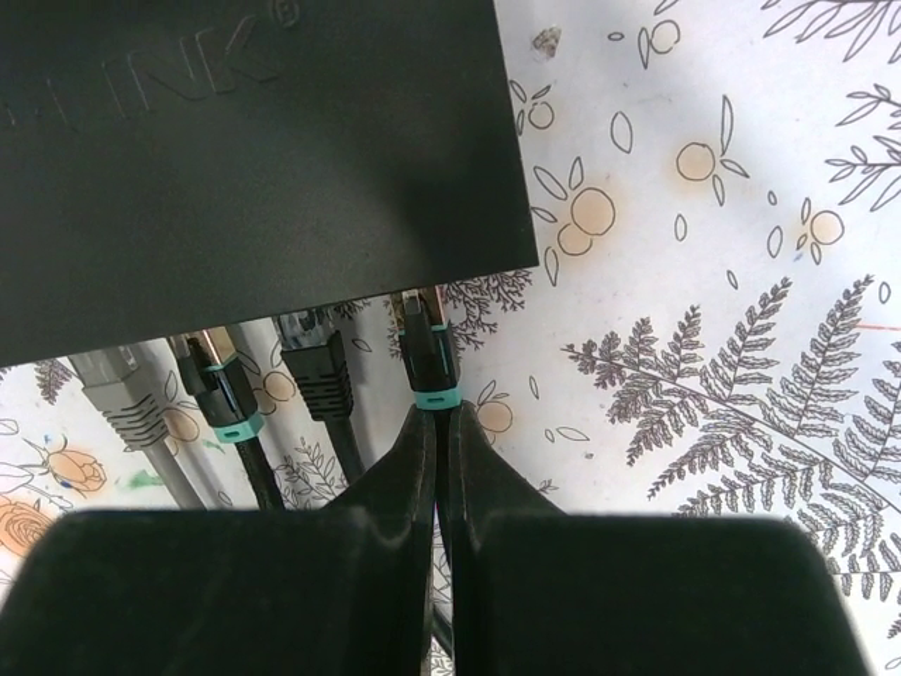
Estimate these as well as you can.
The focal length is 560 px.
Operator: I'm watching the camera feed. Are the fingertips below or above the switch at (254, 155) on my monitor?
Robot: below
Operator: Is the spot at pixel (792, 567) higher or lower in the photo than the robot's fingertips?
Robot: lower
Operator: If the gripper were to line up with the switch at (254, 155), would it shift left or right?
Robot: left
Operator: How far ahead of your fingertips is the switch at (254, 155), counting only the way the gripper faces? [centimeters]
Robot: 1.5
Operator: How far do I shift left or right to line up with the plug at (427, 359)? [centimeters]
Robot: left: 0.4
